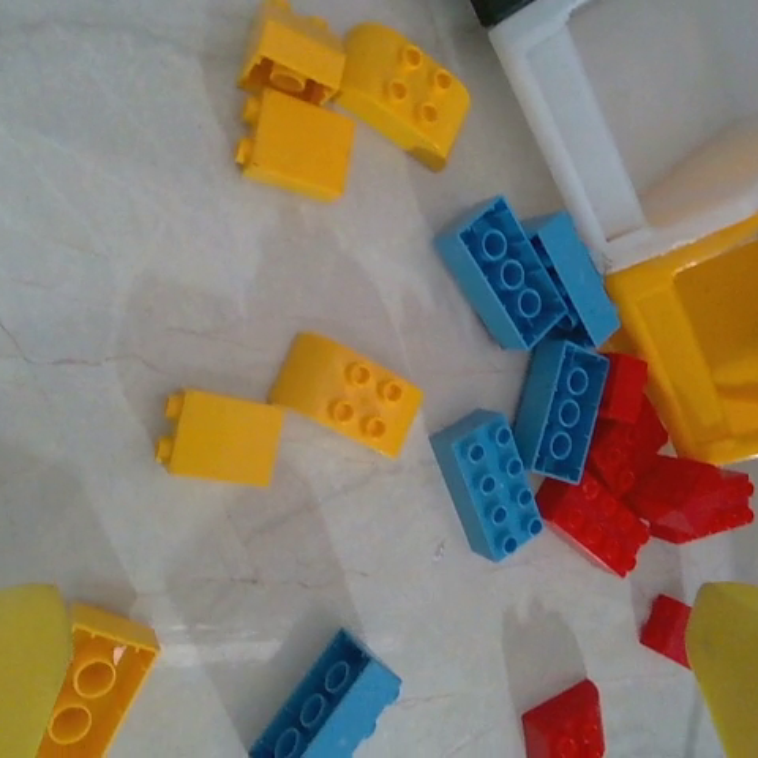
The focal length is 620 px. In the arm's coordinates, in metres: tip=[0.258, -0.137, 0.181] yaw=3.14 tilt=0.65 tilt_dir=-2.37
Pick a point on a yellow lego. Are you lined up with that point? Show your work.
Yellow lego: pixel (327, 382)
Going straight down, the gripper lands at: (180, 473)
Error right in the picture ≈ 0.056 m
Error up in the picture ≈ 0.031 m
Picture right, in the arm's axes = (cos(yaw), sin(yaw)) = (cos(3.14), sin(3.14)) = (-1.000, 0.002)
Picture up, in the arm's axes = (-sin(yaw), cos(yaw)) = (-0.002, -1.000)
Move = error right × picture right + error up × picture up = 0.056 × (-1.000, 0.002) + 0.031 × (-0.002, -1.000) = (-0.056, -0.031) m
New position = tip + move = (0.258, -0.137) + (-0.056, -0.031) = (0.202, -0.168) m
Distance to move = √((-0.056)² + (-0.031)²) = 0.064 m
Lined up (within 0.02 m)? 0.064 ≥ 0.02, so no
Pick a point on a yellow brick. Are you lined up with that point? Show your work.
Yellow brick: pixel (226, 438)
Going straight down, the gripper lands at: (180, 473)
Error right in the picture ≈ 0.017 m
Error up in the picture ≈ 0.011 m
Picture right, in the arm's axes = (cos(yaw), sin(yaw)) = (cos(3.14), sin(3.14)) = (-1.000, 0.002)
Picture up, in the arm's axes = (-sin(yaw), cos(yaw)) = (-0.002, -1.000)
Move = error right × picture right + error up × picture up = 0.017 × (-1.000, 0.002) + 0.011 × (-0.002, -1.000) = (-0.017, -0.011) m
New position = tip + move = (0.258, -0.137) + (-0.017, -0.011) = (0.241, -0.148) m
Distance to move = √((-0.017)² + (-0.011)²) = 0.02025 m
Lined up (within 0.02 m)? 0.02025 ≥ 0.02, so no
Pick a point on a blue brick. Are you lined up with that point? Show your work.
Blue brick: pixel (482, 466)
Going straight down, the gripper lands at: (180, 473)
Error right in the picture ≈ 0.130 m
Error up in the picture ≈ -0.008 m
Picture right, in the arm's axes = (cos(yaw), sin(yaw)) = (cos(3.14), sin(3.14)) = (-1.000, 0.002)
Picture up, in the arm's axes = (-sin(yaw), cos(yaw)) = (-0.002, -1.000)
Move = error right × picture right + error up × picture up = 0.130 × (-1.000, 0.002) + (-0.008) × (-0.002, -1.000) = (-0.130, 0.008) m
New position = tip + move = (0.258, -0.137) + (-0.130, 0.008) = (0.128, -0.129) m
Distance to move = √((-0.130)² + 0.008²) = 0.130 m
Lined up (within 0.02 m)? 0.130 ≥ 0.02, so no
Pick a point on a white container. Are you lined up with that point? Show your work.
White container: pixel (675, 111)
Going straight down, the gripper lands at: (180, 473)
Error right in the picture ≈ 0.272 m
Error up in the picture ≈ 0.181 m
Picture right, in the arm's axes = (cos(yaw), sin(yaw)) = (cos(3.14), sin(3.14)) = (-1.000, 0.002)
Picture up, in the arm's axes = (-sin(yaw), cos(yaw)) = (-0.002, -1.000)
Move = error right × picture right + error up × picture up = 0.272 × (-1.000, 0.002) + 0.181 × (-0.002, -1.000) = (-0.272, -0.180) m
New position = tip + move = (0.258, -0.137) + (-0.272, -0.180) = (-0.014, -0.317) m
Distance to move = √((-0.272)² + (-0.180)²) = 0.326 m
Lined up (within 0.02 m)? 0.326 ≥ 0.02, so no
